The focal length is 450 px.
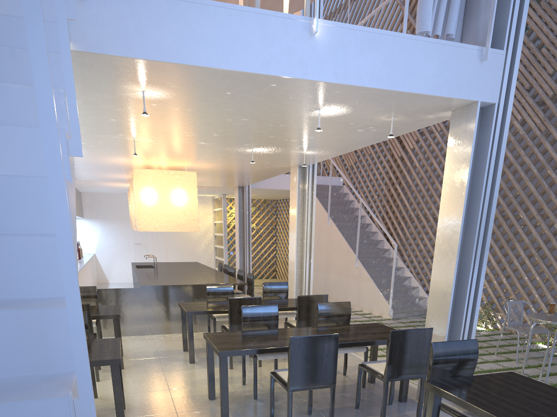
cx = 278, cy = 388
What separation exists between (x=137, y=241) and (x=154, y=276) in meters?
3.04

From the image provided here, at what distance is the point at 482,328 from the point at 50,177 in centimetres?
387

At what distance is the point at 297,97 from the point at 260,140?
87 cm

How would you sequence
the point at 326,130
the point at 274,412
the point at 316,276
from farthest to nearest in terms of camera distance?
the point at 316,276, the point at 326,130, the point at 274,412

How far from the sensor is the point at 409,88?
1546 mm

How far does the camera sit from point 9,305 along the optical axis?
618 millimetres

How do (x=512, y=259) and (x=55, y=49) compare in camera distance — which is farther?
(x=512, y=259)

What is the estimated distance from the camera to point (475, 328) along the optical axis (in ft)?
6.47

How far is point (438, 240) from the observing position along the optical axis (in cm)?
192

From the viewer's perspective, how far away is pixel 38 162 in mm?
822

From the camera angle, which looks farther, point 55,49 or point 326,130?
point 326,130

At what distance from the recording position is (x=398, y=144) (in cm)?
455

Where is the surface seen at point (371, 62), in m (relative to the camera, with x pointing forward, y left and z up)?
(1.48, -0.31, 1.08)

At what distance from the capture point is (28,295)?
69 centimetres

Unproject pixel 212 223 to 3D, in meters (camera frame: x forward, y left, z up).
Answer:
(6.82, 1.00, 2.52)

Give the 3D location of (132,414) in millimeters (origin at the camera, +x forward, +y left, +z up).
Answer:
(1960, 637, -114)

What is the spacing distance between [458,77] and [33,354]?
68.3 inches

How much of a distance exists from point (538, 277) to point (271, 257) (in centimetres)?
473

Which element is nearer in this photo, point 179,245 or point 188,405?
point 188,405

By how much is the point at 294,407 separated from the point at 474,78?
1430mm

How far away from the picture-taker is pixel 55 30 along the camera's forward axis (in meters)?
1.03

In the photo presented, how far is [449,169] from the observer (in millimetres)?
1816

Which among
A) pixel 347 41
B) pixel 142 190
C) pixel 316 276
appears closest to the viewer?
pixel 347 41
